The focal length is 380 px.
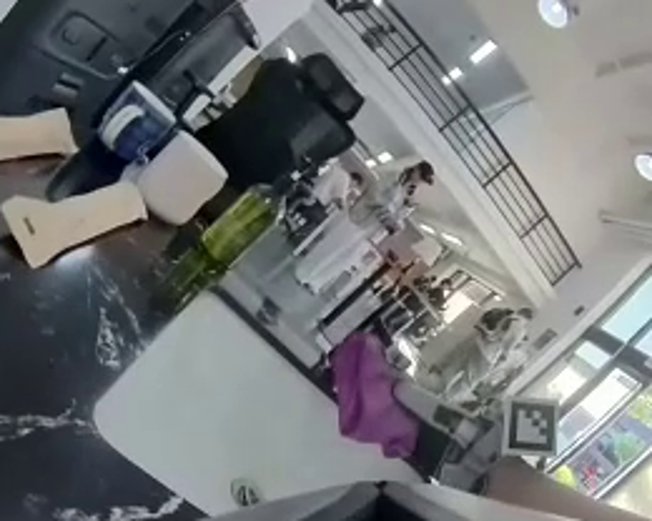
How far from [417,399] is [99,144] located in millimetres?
512

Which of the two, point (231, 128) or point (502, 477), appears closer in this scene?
point (502, 477)

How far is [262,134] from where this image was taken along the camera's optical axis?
5.427 feet

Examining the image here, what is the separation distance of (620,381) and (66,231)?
18.838 feet

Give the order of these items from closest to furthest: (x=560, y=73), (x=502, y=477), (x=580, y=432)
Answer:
1. (x=502, y=477)
2. (x=580, y=432)
3. (x=560, y=73)

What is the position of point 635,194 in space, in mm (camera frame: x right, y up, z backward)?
(4992, 1201, -4965)

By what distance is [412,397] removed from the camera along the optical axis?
1.332ft

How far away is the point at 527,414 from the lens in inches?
13.72

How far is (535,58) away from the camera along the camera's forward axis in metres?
4.740

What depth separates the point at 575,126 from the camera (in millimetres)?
5086

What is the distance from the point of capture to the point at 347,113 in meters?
1.696

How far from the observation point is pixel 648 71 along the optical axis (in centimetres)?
367.3

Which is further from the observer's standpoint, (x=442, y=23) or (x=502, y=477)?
(x=442, y=23)

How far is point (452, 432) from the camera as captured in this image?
37.6 cm

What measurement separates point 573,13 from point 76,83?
18.357ft

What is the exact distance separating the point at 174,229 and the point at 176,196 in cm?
4.4

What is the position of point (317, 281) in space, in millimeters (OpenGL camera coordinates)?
(-77, -180, -3219)

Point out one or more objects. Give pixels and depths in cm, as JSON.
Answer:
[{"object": "cloth", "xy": [372, 402], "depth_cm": 41.0}]
